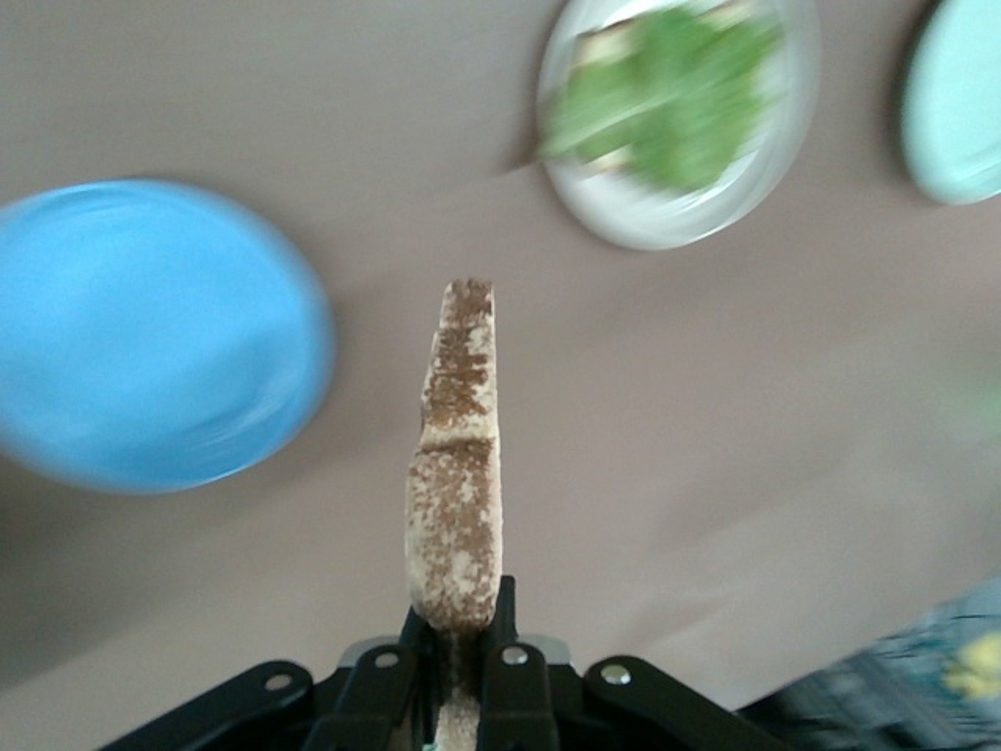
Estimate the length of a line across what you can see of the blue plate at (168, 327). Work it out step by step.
Real span ≈ 20.5 cm
Opposite edges: (167, 183), (167, 490)
Apparent span = 490 - 183 = 307 px
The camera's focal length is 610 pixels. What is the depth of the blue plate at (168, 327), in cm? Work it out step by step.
Distance from the camera = focal length * real span / apparent span = 610 * 20.5 / 307 = 40.7 cm
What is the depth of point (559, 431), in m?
0.524
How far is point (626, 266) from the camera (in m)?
0.482
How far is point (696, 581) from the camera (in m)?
0.658
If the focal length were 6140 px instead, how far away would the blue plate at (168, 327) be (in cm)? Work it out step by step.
Distance from the camera = focal length * real span / apparent span = 6140 * 20.5 / 307 = 410.0 cm
